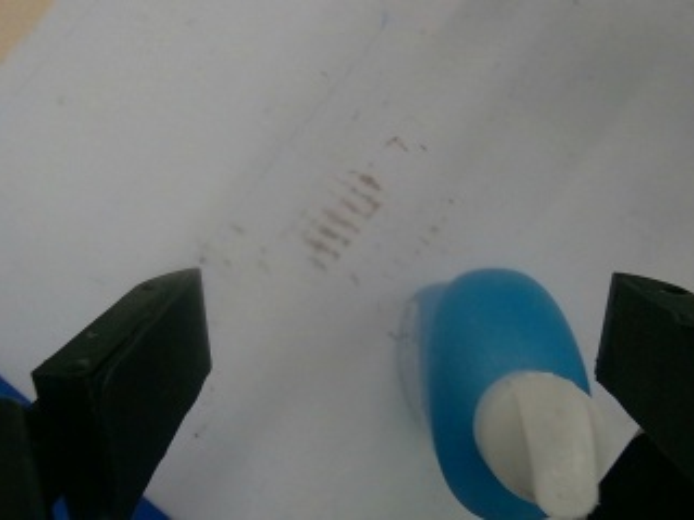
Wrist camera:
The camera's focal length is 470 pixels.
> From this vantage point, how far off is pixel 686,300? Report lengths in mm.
80 millimeters.
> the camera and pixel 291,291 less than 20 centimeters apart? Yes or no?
No.
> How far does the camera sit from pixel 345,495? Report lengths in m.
0.303 meters.
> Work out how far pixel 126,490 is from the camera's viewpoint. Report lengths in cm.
7.0 centimeters.
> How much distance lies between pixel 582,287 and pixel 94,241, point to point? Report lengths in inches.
13.1 inches.
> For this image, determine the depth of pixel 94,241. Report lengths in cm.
32.5 centimeters.
